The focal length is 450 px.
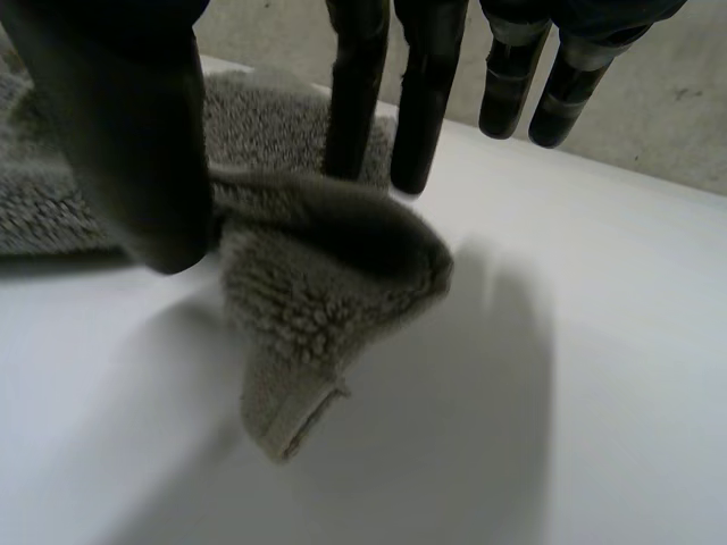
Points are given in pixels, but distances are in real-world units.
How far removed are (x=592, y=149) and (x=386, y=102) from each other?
1.022 feet

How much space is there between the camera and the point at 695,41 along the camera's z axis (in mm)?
541

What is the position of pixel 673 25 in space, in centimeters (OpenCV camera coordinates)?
(38.4, -29.9, 54.4)

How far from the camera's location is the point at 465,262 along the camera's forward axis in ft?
1.121

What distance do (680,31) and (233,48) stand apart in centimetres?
66.7

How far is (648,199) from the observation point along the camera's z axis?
0.520m

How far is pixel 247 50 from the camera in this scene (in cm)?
77.3

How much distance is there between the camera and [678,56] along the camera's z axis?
1.810 ft

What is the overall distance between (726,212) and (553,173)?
20.9 cm

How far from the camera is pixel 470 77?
0.652 metres

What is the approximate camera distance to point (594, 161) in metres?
0.617

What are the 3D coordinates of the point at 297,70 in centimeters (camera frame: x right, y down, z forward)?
(-10.5, -33.3, 75.0)

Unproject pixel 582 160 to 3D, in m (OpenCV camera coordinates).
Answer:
(0.306, -0.149, 0.612)

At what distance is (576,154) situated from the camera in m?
0.630

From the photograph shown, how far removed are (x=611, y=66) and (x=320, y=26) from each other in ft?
1.411

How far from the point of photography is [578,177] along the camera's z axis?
1.744 feet
